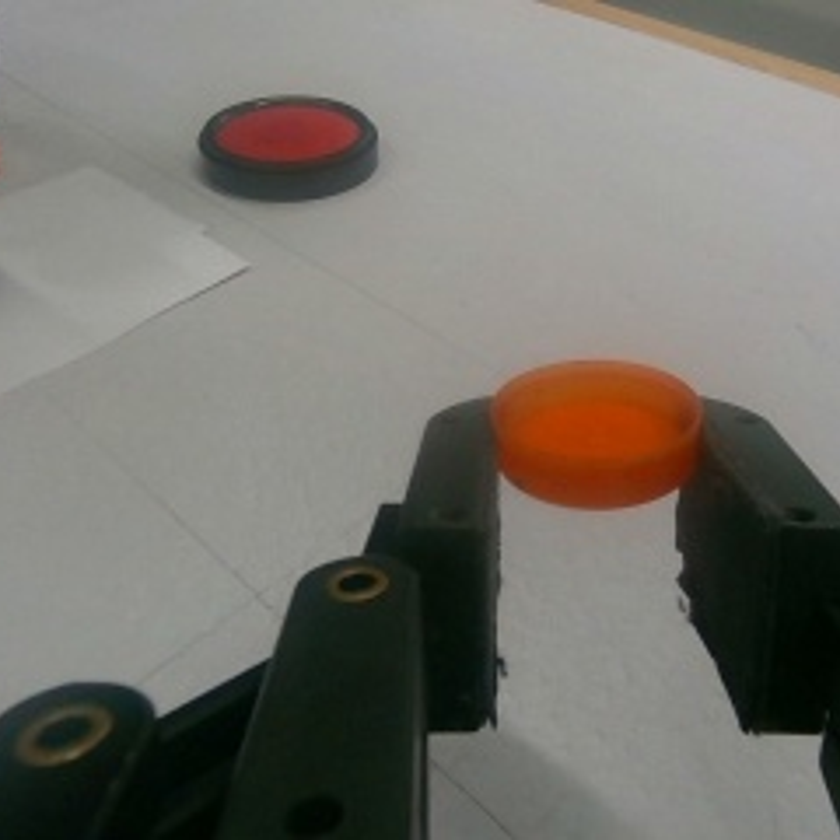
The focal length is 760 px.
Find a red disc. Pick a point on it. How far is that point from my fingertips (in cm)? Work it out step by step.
Where the fingertips would meet: pixel (583, 463), depth ≈ 11.2 cm
Red disc: pixel (292, 131), depth ≈ 30.2 cm
Forward = object depth - fingertip depth = 30.2 - 11.2 = 19.0 cm
Right of the fingertips ≈ -10.1 cm
Down from the fingertips ≈ -12.1 cm
Distance = √(forward² + right² + down²) = √(19.0² + (-10.1)² + (-12.1)²) = 24.7 cm
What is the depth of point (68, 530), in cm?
17.3
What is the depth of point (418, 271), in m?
0.26
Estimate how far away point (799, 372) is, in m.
0.23
